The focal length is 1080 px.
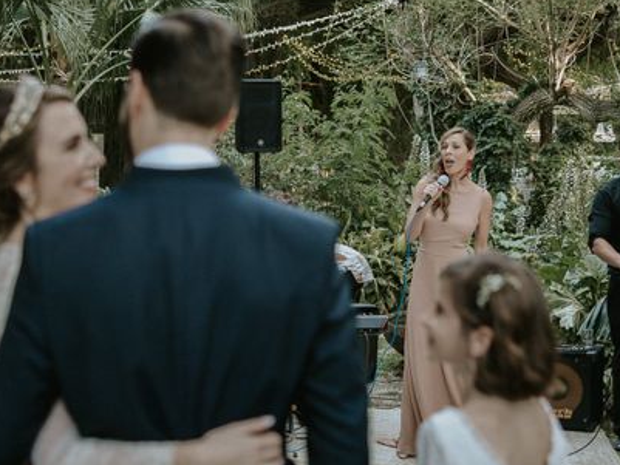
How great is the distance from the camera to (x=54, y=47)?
1237 cm

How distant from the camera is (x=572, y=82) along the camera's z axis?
59.2 feet

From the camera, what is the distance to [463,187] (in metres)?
6.18

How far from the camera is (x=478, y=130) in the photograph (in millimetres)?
16049

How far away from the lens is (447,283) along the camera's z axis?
7.19ft

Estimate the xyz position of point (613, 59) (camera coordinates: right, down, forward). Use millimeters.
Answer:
(4995, -2858, 18272)

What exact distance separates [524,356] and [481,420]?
0.15m

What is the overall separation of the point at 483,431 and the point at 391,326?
6.57 meters

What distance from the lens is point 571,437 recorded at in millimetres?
6822

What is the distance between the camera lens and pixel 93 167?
2118 millimetres

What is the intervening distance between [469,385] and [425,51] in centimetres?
1561

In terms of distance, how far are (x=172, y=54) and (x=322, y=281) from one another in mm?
414

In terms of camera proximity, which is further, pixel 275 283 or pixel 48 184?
pixel 48 184

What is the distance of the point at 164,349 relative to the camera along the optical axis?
1571mm

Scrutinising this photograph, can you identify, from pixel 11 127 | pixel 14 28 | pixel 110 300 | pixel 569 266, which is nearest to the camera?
pixel 110 300

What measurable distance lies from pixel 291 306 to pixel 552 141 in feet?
55.6

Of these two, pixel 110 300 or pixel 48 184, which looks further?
pixel 48 184

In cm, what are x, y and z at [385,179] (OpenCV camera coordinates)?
(90, -63, 1302)

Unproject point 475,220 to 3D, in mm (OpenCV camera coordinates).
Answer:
(922, -68, 6111)

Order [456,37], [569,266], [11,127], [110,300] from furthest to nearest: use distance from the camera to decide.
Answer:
1. [456,37]
2. [569,266]
3. [11,127]
4. [110,300]

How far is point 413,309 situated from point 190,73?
4619 millimetres

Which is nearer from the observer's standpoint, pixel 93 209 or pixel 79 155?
pixel 93 209

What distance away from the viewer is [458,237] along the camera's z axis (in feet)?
19.9
